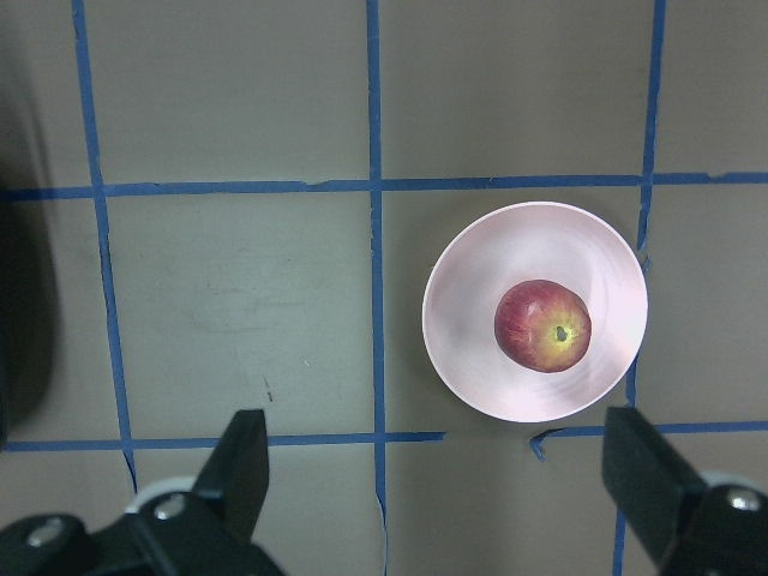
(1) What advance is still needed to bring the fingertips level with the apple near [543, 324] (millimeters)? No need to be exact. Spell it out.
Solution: Two hundred seventy-six millimetres
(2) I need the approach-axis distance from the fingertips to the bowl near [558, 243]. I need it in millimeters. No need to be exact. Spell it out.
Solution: Three hundred forty-five millimetres
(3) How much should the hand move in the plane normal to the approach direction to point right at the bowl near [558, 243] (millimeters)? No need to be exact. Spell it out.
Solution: Right one hundred twenty-five millimetres and up seven millimetres
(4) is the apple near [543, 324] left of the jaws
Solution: No
